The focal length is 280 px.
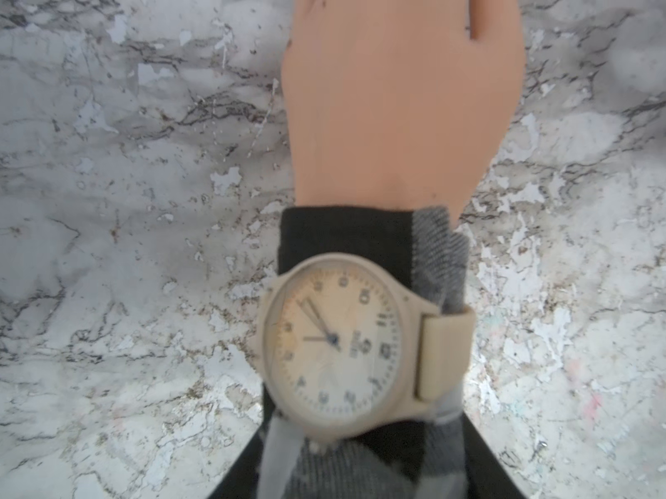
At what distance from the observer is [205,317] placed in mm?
152

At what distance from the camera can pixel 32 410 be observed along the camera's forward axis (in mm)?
155

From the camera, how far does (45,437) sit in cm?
15.5

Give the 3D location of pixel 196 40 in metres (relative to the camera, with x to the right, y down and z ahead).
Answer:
(-0.068, -0.099, 0.151)

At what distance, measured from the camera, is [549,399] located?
15.0 centimetres

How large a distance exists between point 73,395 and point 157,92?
0.492 ft

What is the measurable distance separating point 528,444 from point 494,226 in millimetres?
119

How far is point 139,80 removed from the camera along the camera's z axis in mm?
152

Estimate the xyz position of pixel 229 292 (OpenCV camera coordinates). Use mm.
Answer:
(-53, 21, 152)

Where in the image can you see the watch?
(338, 341)

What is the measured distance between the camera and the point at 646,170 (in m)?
0.146

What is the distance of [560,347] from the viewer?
15.0 cm

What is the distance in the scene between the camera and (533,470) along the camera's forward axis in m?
0.150

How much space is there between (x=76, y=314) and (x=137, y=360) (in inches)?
1.45

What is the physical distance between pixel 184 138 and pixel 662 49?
27.2 cm
